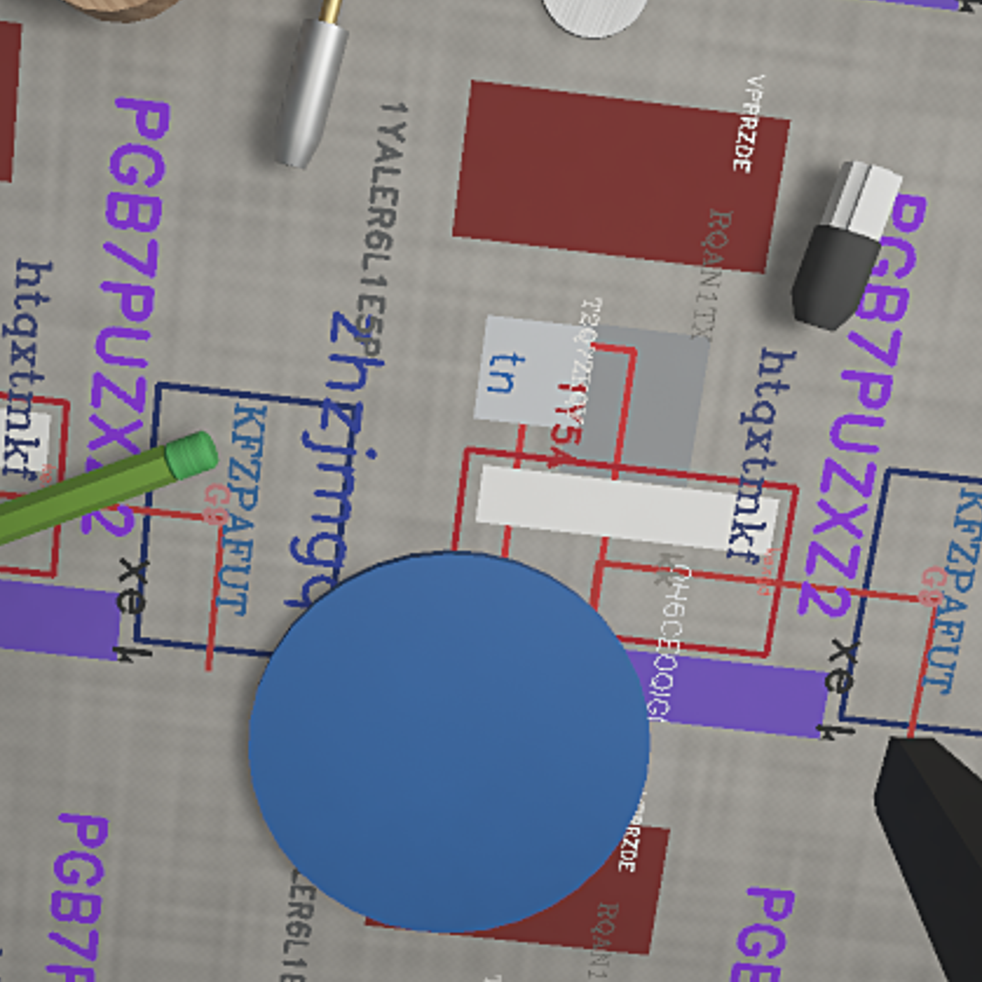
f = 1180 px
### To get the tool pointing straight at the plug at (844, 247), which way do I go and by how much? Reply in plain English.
In the wrist camera view, aligning the jaws with the plug at (844, 247) takes a move of 103 mm to the right and 2 mm up.

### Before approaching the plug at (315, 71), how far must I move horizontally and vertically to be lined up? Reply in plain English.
To face the plug at (315, 71) head-on, the hand should translate 14 mm to the left and 37 mm up.

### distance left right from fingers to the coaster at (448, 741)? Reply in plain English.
The TCP must translate sideways to align with the coaster at (448, 741), by 17 mm to the right.

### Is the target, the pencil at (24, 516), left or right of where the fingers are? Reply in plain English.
In this image, the pencil at (24, 516) sits on the gripper's left.

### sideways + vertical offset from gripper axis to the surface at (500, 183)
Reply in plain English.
Lining up the fingers on the surface at (500, 183) means moving them 28 mm to the right and 12 mm up.

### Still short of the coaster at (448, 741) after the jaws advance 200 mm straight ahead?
no

